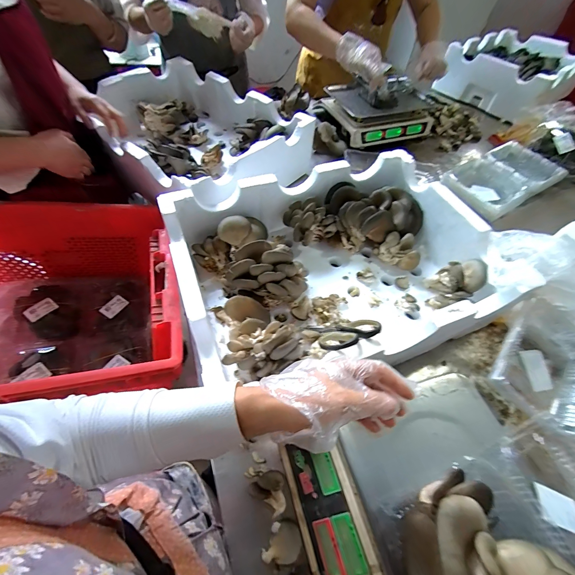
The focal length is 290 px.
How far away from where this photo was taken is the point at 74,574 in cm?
17.6

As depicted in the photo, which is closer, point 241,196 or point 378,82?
point 241,196

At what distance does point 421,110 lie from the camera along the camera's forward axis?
3.495 ft

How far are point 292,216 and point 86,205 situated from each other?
0.469m

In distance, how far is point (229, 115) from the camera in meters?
0.969

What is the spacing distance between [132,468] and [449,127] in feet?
4.730

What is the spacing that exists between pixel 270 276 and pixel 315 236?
21.5cm

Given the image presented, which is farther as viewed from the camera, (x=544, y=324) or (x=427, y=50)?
(x=427, y=50)

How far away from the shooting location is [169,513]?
0.344 meters

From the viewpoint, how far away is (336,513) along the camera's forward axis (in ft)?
1.233

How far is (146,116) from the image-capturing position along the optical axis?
2.939 ft

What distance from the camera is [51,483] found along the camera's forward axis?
198mm

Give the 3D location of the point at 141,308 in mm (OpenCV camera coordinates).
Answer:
(-411, 58, 811)

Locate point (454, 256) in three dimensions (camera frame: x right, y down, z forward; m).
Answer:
(0.360, -0.066, 0.618)

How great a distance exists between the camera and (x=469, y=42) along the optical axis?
1.379 m

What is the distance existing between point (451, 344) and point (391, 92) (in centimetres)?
88.1

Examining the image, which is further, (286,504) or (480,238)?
(480,238)

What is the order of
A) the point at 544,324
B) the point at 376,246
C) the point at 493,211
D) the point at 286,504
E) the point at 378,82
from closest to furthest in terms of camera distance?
1. the point at 286,504
2. the point at 544,324
3. the point at 376,246
4. the point at 493,211
5. the point at 378,82

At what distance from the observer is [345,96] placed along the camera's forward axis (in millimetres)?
1088

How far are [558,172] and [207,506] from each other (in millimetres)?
1275

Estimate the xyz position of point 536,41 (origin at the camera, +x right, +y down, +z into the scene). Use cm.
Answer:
(124.0, -122.2, 143.0)

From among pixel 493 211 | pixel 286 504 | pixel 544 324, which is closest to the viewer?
pixel 286 504

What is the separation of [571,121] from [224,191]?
1.285m
